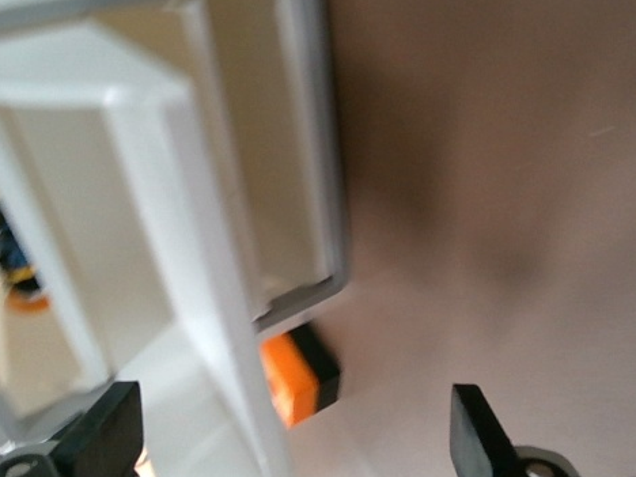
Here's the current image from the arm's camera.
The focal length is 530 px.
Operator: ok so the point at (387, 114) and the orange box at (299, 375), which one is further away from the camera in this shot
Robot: the orange box at (299, 375)
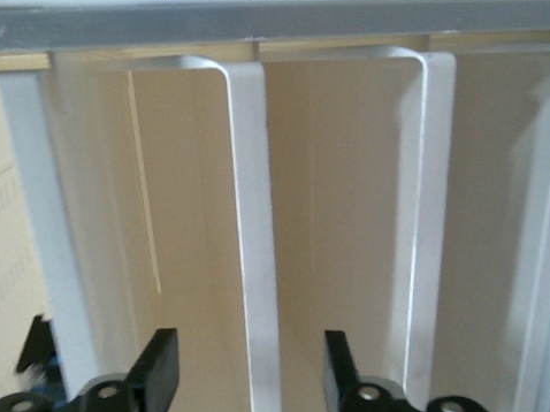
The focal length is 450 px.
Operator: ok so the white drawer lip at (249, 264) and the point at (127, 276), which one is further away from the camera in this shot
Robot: the point at (127, 276)
